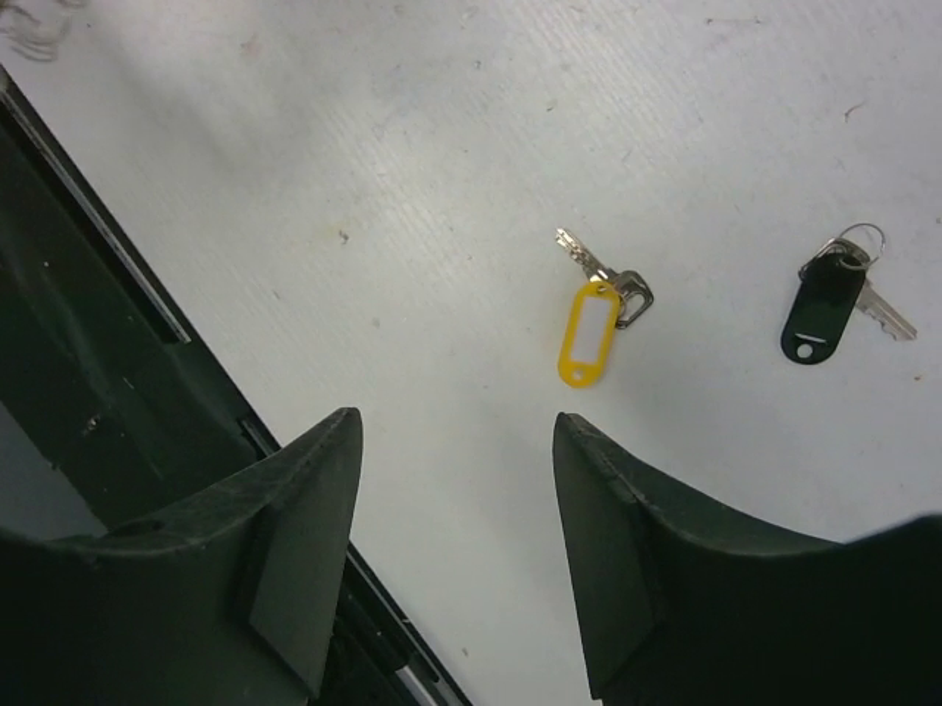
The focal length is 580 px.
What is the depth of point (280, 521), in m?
0.085
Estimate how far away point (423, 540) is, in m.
0.319
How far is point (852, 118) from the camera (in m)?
0.223
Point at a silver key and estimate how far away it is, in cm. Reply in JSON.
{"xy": [872, 302], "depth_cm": 23.6}
